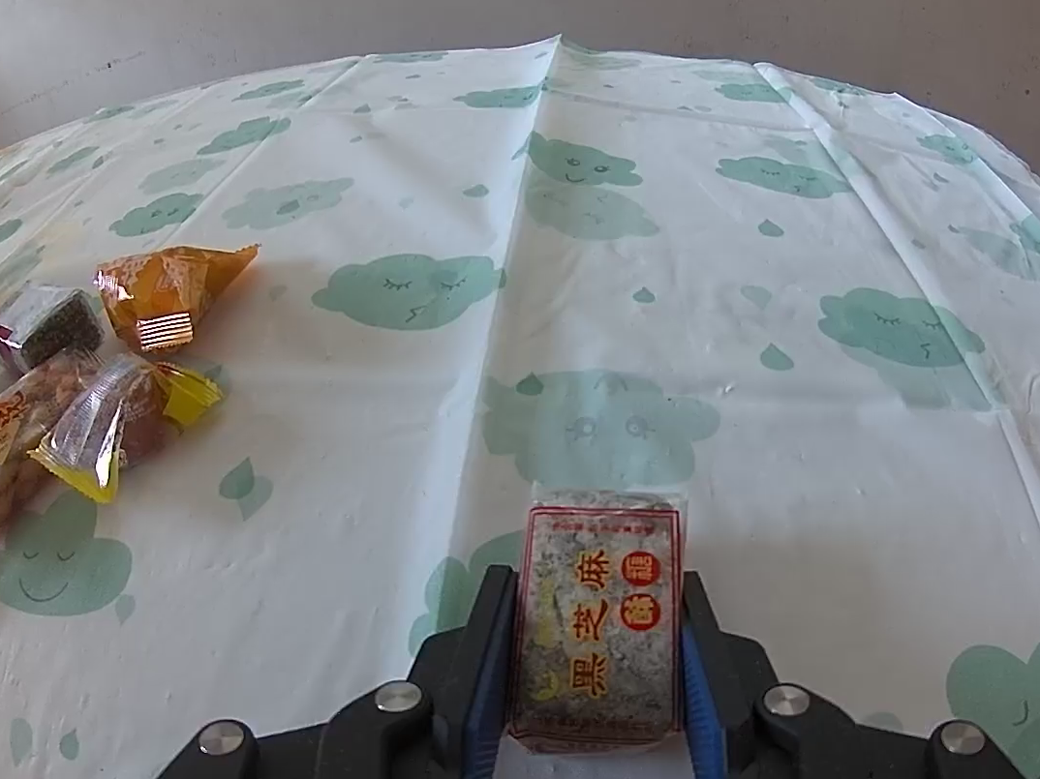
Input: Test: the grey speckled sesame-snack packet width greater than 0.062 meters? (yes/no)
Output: no
